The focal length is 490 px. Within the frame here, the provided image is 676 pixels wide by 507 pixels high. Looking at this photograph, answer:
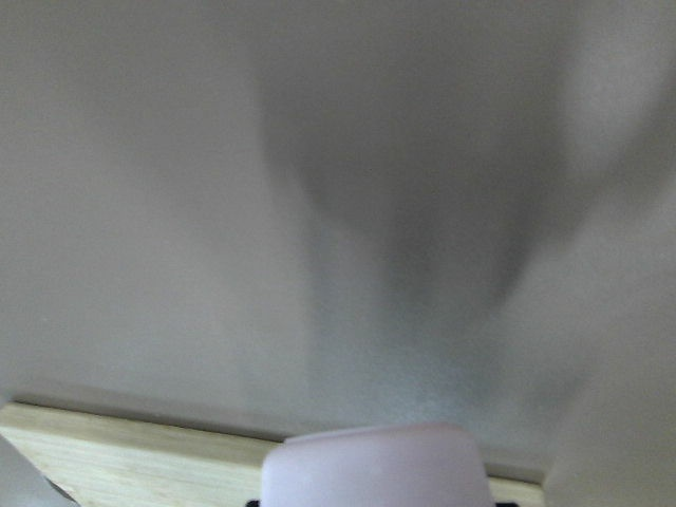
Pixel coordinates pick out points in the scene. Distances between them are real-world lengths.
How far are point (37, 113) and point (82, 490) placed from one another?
32.6 centimetres

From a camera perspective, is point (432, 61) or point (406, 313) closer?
point (432, 61)

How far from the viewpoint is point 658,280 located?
157 millimetres

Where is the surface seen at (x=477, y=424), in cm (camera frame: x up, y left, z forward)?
(-8.2, -6.6, 23.2)

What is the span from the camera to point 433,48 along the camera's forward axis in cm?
12.2

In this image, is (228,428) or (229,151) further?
(228,428)

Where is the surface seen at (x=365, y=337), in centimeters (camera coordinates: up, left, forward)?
(-3.6, -1.1, 20.4)

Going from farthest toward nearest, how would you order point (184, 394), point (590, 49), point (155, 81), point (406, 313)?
1. point (184, 394)
2. point (406, 313)
3. point (155, 81)
4. point (590, 49)

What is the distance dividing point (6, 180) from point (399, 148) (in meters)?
0.146

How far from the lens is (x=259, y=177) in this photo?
0.159m

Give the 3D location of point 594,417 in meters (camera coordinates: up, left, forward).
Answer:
(-0.072, -0.111, 0.212)

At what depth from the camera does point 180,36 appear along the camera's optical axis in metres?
0.132

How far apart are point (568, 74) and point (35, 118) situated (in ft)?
0.526

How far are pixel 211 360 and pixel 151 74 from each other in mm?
142

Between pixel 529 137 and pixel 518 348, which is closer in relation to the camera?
pixel 529 137

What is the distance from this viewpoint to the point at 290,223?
16.9cm

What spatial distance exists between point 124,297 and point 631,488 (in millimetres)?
265

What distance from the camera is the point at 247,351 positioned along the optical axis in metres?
0.226

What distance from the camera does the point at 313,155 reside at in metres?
0.149

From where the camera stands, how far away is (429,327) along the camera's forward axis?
19.2 centimetres

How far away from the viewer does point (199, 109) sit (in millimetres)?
146

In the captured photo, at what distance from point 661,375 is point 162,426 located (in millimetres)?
260

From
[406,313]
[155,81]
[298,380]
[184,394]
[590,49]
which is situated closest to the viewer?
[590,49]
